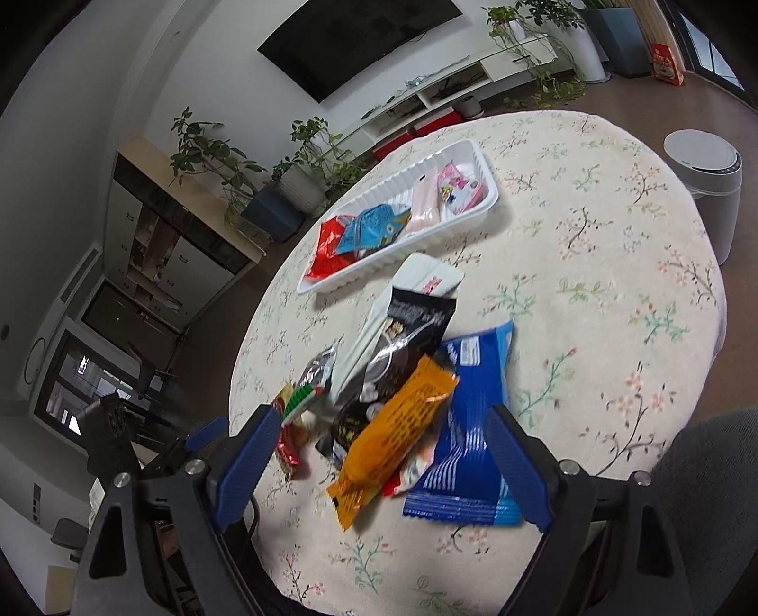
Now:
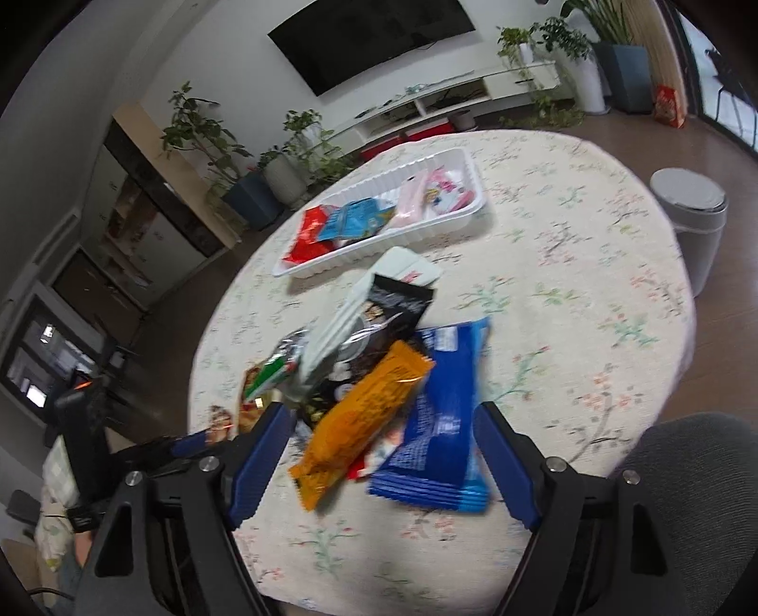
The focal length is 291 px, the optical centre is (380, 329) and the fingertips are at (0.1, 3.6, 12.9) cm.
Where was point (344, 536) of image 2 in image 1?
[382, 551]
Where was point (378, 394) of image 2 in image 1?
[406, 414]
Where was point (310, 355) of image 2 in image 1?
[338, 376]
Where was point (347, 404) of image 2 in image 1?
[378, 425]
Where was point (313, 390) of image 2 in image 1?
[344, 410]
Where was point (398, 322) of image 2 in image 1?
[421, 337]
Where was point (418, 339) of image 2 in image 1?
[443, 353]
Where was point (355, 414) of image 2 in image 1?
[385, 435]
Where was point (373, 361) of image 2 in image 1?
[399, 379]
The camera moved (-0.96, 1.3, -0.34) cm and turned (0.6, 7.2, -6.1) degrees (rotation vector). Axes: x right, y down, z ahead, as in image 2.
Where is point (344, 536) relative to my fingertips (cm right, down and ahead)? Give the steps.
Match in image 1: (382, 551)
Lens distortion: too large to triangulate
Depth by eye ≈ 14.2 cm
Right of the camera ≈ -2.2 cm
Down from the camera ≈ 12.5 cm
Offset = (right, down, depth) - fingertips = (-2.2, 12.5, 14.2) - (0.1, 3.6, 12.9) = (-2.3, 8.9, 1.3) cm
Is that point where the fingertips would close? no
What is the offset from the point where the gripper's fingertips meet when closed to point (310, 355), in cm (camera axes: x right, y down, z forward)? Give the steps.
Match in image 1: (338, 376)
Lens distortion: small
Corrected for the turn = (338, 376) rotated by (-0.6, -7.2, 6.1) degrees = (295, 374)
Parallax in y = 374 - 355 = 19 px
Pixels from centre = 374 - 329 = 45 px
Depth = (focal length * move down - pixels from centre * move ahead) / parallax = (291 * 1.3 - 45 * (-0.34)) / 19 = (378.3 - (-15.3)) / 19 = 393.6 / 19 = 20.7 cm
Right of the camera = (x - centre x) * depth / focal length = (310 - 380) * 20.7 / 291 = -5.0 cm
Down from the camera = (y - centre y) * depth / focal length = (355 - 329) * 20.7 / 291 = 1.8 cm
Offset = (right, down, depth) - fingertips = (-5.0, 1.8, 20.7) - (0.1, 3.6, 12.9) = (-5.1, -1.8, 7.8) cm
Is that point where the fingertips would close? no
